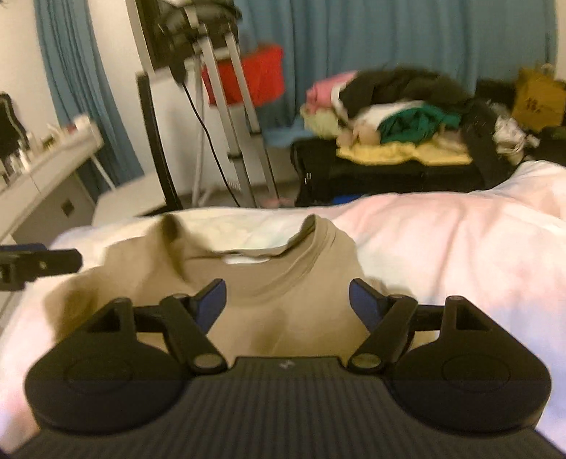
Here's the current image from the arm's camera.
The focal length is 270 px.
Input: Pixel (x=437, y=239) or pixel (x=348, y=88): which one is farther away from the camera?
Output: pixel (x=348, y=88)
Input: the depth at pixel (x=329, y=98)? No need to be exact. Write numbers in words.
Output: ninety-three centimetres
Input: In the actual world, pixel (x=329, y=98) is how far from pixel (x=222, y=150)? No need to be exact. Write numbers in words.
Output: seventy-seven centimetres
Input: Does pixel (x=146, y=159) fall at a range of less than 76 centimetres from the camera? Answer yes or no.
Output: no
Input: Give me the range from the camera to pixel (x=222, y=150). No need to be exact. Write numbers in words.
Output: one hundred forty-nine centimetres
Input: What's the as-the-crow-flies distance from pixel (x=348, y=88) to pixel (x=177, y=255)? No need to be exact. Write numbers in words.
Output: seventy-eight centimetres
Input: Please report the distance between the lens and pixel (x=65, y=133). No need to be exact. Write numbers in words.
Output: one hundred thirteen centimetres
